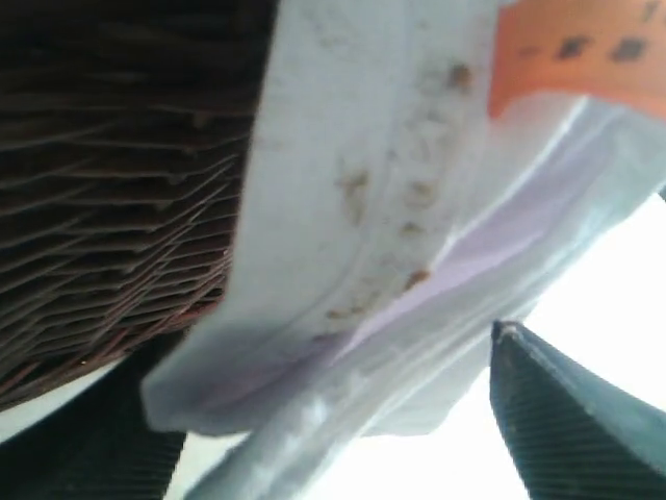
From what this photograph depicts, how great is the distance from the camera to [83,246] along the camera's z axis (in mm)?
141

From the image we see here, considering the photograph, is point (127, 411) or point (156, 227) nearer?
point (127, 411)

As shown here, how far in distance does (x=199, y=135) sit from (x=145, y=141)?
0.01 metres

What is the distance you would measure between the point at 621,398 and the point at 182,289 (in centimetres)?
17.4

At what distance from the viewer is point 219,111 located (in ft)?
0.39

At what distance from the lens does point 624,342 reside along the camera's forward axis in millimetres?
522

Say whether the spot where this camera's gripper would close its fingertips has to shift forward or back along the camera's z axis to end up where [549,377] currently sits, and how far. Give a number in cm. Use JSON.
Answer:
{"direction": "back", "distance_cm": 3.0}

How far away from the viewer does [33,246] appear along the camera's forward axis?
0.13 meters

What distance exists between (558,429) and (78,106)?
0.10m

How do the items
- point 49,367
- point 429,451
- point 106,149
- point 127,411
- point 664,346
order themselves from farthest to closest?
point 664,346, point 429,451, point 49,367, point 106,149, point 127,411

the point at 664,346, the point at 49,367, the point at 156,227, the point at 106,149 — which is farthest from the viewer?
the point at 664,346

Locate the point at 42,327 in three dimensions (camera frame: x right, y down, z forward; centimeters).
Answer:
(-9.8, 3.4, 17.5)

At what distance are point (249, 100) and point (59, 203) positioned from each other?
5.0 centimetres

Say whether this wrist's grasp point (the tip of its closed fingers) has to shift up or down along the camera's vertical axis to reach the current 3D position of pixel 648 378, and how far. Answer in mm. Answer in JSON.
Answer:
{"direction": "down", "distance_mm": 116}

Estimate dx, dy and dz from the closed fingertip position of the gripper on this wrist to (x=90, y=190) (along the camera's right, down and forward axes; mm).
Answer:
(-58, -40, 0)

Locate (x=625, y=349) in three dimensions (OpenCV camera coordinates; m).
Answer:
(0.293, 0.122, 0.514)

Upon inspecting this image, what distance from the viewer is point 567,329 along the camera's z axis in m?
0.49

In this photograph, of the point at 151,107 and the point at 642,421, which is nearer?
the point at 642,421

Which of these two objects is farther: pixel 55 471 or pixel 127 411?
pixel 127 411

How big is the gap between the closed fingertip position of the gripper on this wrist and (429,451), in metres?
0.25

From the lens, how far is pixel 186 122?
0.378ft

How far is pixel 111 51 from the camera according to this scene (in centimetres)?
9.2

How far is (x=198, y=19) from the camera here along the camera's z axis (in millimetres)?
96

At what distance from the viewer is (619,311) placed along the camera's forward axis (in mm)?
553

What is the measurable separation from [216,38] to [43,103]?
34mm

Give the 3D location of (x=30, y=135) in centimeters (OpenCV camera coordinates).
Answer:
(-5.6, -1.7, 9.7)
